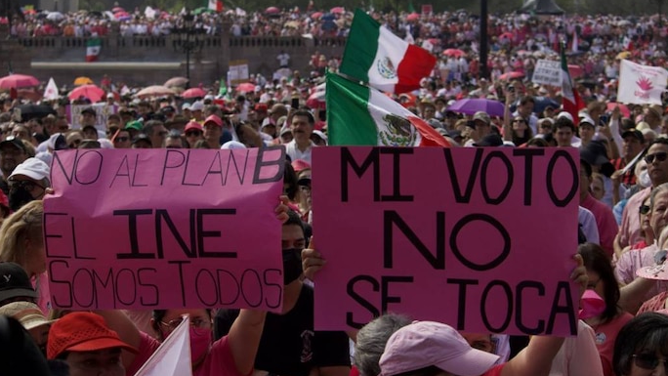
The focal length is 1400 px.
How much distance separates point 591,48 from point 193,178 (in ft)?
151

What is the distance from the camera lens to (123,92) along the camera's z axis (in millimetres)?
31480

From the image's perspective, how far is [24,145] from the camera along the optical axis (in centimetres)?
994

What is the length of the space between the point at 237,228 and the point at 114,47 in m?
49.4

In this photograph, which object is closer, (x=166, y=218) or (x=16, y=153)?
(x=166, y=218)

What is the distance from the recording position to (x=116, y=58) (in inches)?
2095

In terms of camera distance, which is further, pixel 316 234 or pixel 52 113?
pixel 52 113

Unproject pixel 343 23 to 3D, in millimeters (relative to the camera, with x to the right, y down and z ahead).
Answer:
(365, -6454, 55101)

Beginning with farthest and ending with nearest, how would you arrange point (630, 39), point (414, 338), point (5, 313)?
1. point (630, 39)
2. point (5, 313)
3. point (414, 338)

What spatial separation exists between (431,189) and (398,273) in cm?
30

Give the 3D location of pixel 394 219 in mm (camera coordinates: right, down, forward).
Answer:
(198, 103, 4614)

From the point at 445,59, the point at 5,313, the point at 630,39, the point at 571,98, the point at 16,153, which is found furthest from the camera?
the point at 630,39

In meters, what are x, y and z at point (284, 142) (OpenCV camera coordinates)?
(-0.42, -0.39, 11.83)

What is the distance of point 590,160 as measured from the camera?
381 inches

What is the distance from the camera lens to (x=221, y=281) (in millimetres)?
4719

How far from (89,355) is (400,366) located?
92cm

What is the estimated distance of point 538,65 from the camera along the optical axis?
2023 cm

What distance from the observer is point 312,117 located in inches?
427

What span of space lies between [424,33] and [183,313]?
157ft

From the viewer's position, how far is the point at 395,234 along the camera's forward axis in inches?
182

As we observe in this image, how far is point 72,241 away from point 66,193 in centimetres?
19

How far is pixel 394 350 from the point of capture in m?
3.64

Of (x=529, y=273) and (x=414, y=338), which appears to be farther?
(x=529, y=273)
